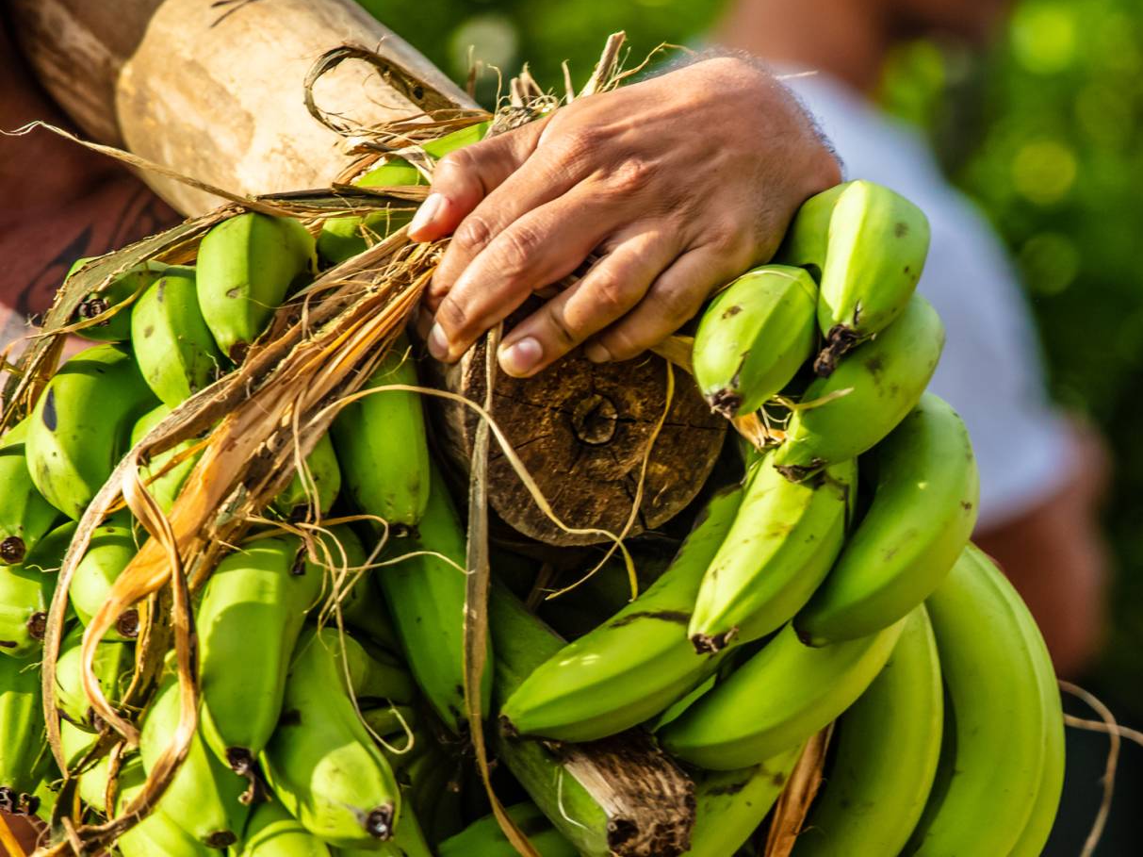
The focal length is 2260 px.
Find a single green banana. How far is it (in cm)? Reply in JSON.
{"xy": [433, 605], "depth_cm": 84.8}
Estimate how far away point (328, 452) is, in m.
0.838
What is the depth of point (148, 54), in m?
1.088
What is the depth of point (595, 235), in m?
0.857
